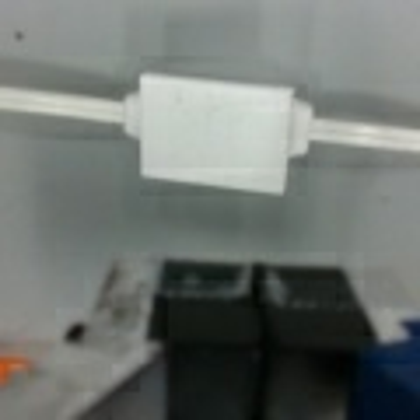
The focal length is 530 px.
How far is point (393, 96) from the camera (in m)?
0.17
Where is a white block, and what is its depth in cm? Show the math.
Pixel: (222, 134)
Endpoints: (140, 126), (290, 141)
Apparent span = sqrt((290 - 140)^2 + (141 - 126)^2) = 151 px
Physical span ≈ 4.4 cm
Distance from the camera = focal length * physical span / apparent span = 530 * 4.4 / 151 = 15.4 cm
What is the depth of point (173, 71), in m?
0.17
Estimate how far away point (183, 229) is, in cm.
19.2
